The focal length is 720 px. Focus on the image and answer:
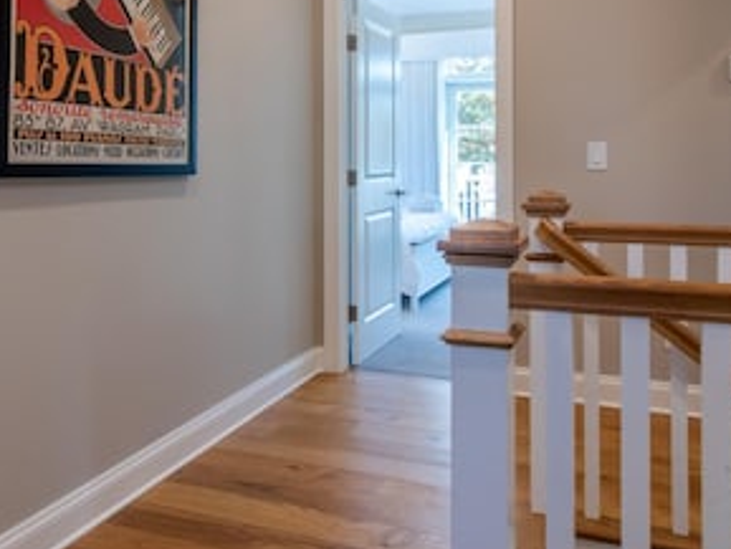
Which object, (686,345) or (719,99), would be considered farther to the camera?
(719,99)

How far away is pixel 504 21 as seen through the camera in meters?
3.33

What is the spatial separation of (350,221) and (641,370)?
2646 millimetres

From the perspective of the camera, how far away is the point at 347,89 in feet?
12.3

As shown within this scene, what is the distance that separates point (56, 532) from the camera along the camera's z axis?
2.12 metres

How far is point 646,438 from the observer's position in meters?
1.32

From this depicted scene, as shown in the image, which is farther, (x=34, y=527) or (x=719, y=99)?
(x=719, y=99)

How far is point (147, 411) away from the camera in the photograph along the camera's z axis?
2514mm

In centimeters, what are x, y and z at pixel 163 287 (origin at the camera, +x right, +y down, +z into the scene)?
(-73, 4, 254)

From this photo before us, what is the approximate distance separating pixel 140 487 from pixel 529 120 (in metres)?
2.28

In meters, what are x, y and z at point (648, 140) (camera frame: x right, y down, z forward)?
(1.23, -0.61, 3.23)

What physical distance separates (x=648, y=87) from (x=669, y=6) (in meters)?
0.36

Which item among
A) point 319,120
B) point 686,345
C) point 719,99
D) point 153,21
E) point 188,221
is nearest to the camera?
point 686,345

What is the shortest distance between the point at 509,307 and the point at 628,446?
320mm

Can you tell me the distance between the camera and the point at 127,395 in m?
2.40

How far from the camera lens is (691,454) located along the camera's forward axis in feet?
9.07

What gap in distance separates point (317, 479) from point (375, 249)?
1.84m

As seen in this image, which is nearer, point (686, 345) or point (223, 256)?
point (686, 345)

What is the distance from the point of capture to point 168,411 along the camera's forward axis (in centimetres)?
263

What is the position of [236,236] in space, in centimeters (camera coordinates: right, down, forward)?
(-56, -17, 301)

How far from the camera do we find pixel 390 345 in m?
4.50

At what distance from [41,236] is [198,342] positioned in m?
0.94

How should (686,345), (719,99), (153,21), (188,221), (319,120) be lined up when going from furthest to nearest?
1. (319,120)
2. (719,99)
3. (188,221)
4. (153,21)
5. (686,345)
